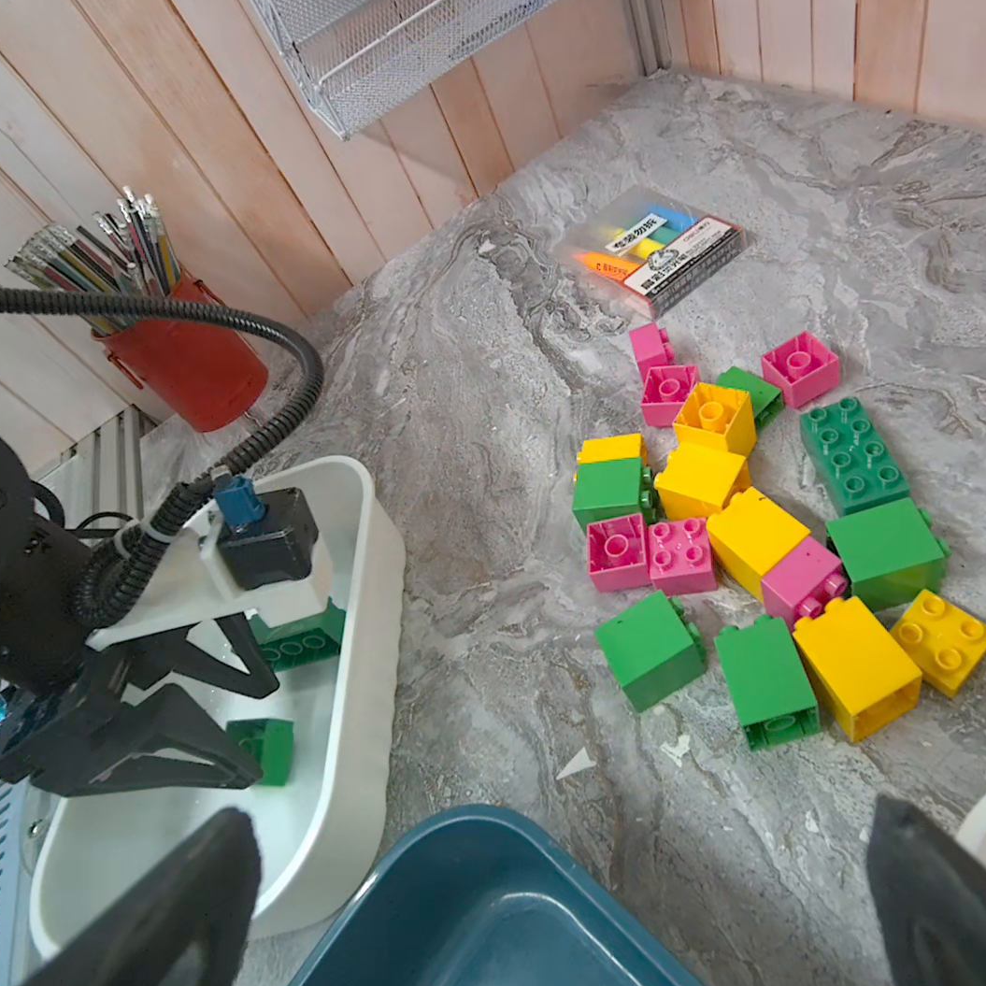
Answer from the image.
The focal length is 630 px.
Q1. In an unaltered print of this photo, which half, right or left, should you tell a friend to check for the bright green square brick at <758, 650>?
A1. right

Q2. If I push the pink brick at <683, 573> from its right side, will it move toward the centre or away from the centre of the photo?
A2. toward the centre

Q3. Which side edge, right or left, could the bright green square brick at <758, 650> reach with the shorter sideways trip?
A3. right

